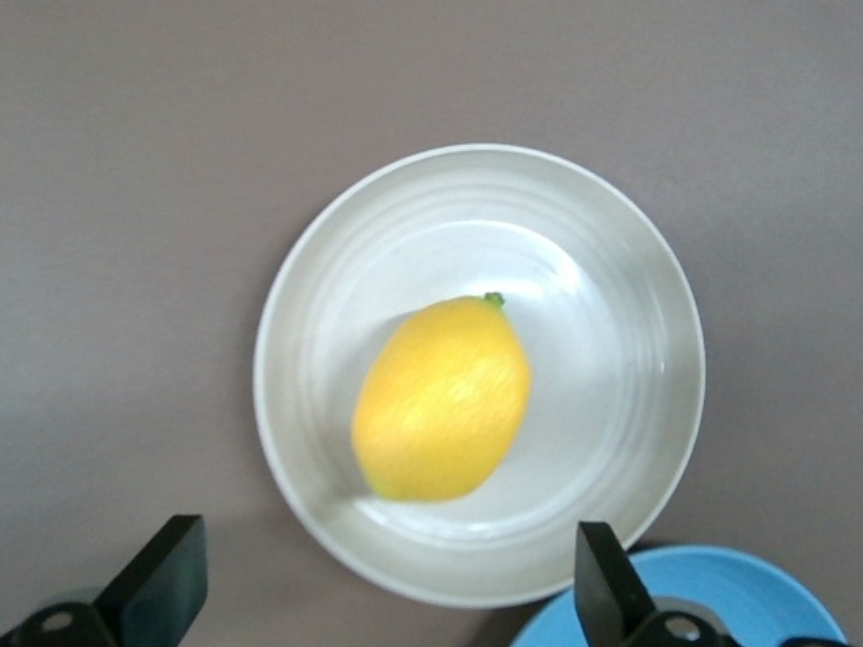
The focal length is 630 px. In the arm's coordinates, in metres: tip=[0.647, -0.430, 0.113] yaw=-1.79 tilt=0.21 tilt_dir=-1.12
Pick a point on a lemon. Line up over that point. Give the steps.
Lemon: pixel (442, 397)
Spot straight below the gripper: (371, 489)
Error right in the picture ≈ 0.024 m
Error up in the picture ≈ 0.035 m
Picture right, in the arm's axes = (cos(yaw), sin(yaw)) = (cos(-1.79), sin(-1.79)) = (-0.217, -0.976)
Picture up, in the arm's axes = (-sin(yaw), cos(yaw)) = (0.976, -0.217)
Move = error right × picture right + error up × picture up = 0.024 × (-0.217, -0.976) + 0.035 × (0.976, -0.217) = (0.029, -0.031) m
New position = tip + move = (0.647, -0.430) + (0.029, -0.031) = (0.676, -0.461) m
Length of the move = √(0.029² + (-0.031)²) = 0.042 m
Already lined up (within 0.02 m)? 0.042 ≥ 0.02, so no
